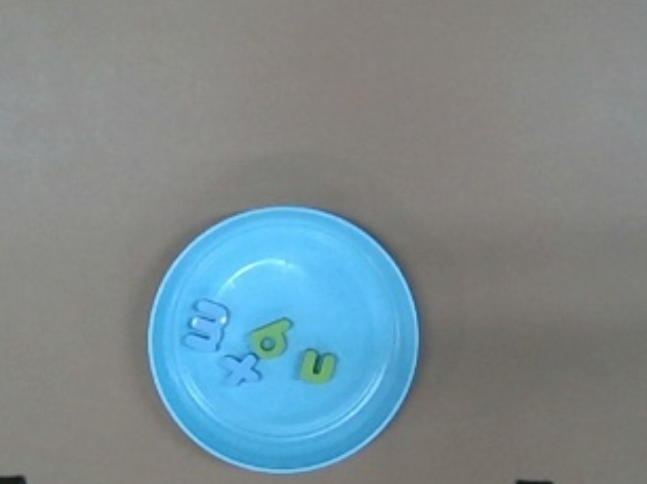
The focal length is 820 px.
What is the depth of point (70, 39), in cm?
60.9
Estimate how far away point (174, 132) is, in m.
0.618
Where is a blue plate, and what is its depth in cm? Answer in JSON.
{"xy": [284, 320], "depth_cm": 62.5}
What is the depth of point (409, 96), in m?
0.630
